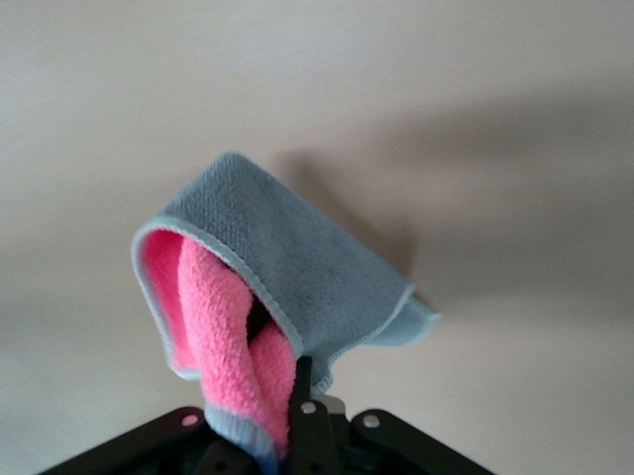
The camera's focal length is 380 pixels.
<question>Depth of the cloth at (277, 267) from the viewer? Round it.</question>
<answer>0.15 metres</answer>
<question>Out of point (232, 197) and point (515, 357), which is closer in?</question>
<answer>point (232, 197)</answer>
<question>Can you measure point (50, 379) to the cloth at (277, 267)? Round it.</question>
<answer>0.40 metres</answer>
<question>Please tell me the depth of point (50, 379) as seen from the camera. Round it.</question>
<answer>0.41 metres</answer>
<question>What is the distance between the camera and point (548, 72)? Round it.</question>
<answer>0.20 metres</answer>
